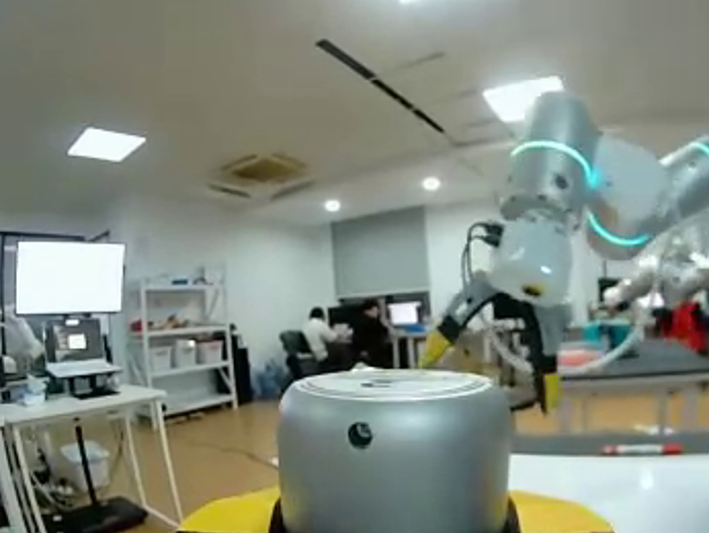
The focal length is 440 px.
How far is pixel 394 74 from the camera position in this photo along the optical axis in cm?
282.5

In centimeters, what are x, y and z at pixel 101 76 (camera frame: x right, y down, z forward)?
(-169.9, -128.1, 233.2)

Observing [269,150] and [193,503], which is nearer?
[193,503]

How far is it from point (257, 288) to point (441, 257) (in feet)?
8.11

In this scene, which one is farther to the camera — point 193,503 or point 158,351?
point 158,351

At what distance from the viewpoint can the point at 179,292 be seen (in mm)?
5026

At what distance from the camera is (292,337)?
5701 millimetres

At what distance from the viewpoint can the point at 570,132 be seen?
454 millimetres

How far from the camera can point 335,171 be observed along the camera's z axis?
4.66 metres

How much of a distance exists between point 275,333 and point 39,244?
4.18 meters

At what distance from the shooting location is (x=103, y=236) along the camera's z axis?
15.571 feet

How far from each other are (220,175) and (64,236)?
234.0cm

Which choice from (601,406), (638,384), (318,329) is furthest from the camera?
(318,329)

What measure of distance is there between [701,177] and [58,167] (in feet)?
15.28

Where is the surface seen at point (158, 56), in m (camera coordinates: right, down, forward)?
(-1.241, -1.321, 2.289)

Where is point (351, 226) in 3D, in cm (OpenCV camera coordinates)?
(-4.8, -56.8, 616.5)

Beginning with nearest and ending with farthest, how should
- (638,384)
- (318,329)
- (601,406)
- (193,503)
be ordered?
(638,384) < (193,503) < (601,406) < (318,329)

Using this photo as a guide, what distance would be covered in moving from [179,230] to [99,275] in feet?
10.46

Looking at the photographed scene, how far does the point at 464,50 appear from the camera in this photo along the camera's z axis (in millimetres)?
2511

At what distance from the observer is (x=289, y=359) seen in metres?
5.34

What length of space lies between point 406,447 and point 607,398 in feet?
13.94

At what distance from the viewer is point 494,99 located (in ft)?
10.11

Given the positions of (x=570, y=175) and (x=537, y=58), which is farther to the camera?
(x=537, y=58)
